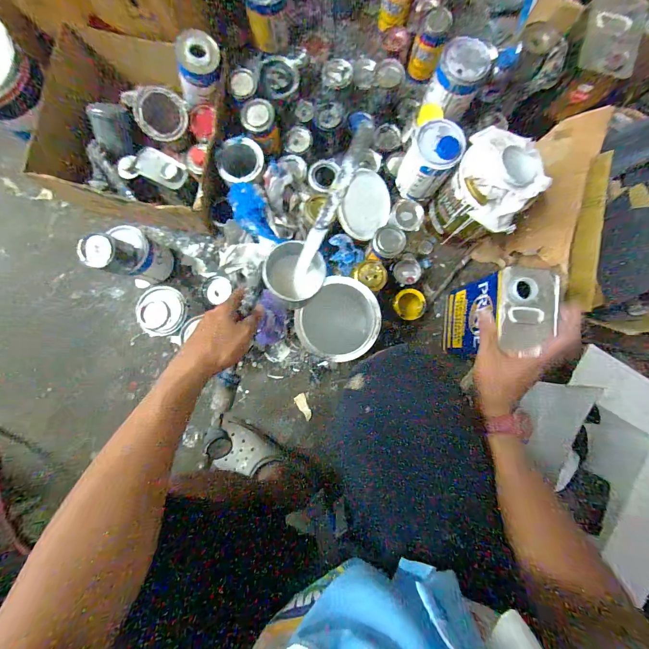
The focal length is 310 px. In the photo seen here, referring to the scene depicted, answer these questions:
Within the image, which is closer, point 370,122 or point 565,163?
point 565,163

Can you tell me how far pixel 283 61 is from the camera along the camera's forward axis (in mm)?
720

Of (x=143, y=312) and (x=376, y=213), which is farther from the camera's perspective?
(x=376, y=213)

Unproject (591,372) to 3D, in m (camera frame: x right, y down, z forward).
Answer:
(0.622, 0.112, 0.723)

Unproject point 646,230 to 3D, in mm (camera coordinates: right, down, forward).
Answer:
(724, -213, 698)

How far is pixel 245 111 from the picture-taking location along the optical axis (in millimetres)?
688

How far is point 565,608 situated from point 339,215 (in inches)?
26.35

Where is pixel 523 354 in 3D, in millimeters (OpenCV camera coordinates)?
(261, 39, 406)

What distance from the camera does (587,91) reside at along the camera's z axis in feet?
2.033

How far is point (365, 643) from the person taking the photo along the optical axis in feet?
0.775

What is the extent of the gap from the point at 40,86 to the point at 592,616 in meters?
1.223

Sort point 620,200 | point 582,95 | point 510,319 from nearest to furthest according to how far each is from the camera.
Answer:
point 510,319 < point 582,95 < point 620,200

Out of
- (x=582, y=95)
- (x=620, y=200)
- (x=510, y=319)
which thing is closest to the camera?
(x=510, y=319)

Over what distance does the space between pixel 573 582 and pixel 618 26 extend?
91.6 centimetres

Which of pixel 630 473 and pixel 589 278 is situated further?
pixel 630 473

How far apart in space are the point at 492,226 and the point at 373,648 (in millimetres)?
641

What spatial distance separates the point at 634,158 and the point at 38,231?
144.5cm

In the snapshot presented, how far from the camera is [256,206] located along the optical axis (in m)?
0.666

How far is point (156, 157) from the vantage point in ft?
2.022

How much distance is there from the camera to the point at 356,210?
0.701m

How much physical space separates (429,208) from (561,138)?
290 millimetres

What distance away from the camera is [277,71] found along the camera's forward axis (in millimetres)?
719

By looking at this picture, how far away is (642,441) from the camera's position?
0.636m
